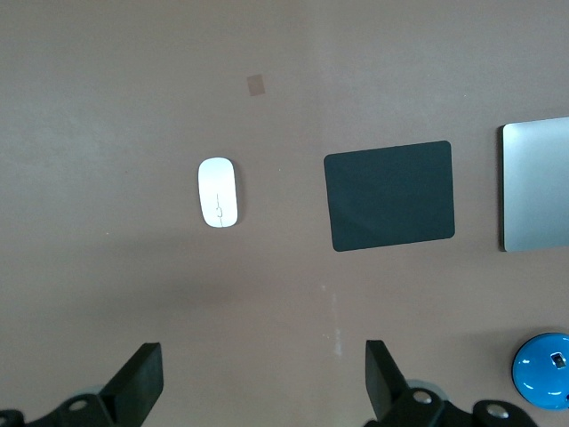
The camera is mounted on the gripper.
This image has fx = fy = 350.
[request] Is the white mouse at (216,173) more than 9 centimetres in width?
[reply] no
[request] Work out how long the white mouse at (216,173) is. A rough figure will do.
[reply] 11 centimetres
[request] How far away from the viewer does the white mouse at (216,173) sit? A rough figure will do.
[reply] 55 centimetres
